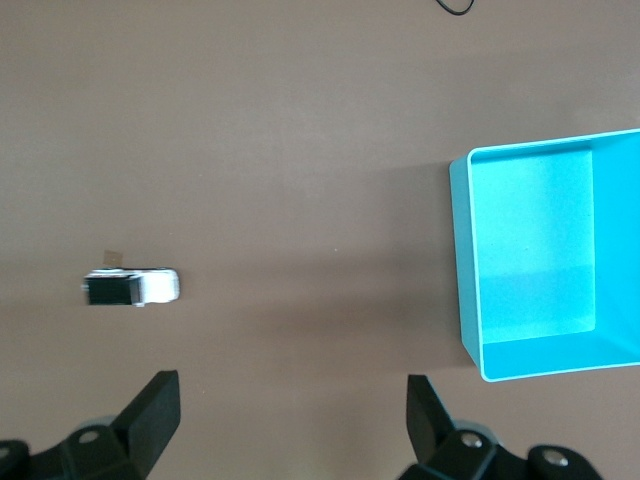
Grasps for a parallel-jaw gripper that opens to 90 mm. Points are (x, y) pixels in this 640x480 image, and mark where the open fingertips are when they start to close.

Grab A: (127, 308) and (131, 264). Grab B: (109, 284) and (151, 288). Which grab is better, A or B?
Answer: A

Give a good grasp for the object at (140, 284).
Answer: [[129, 307], [130, 266]]

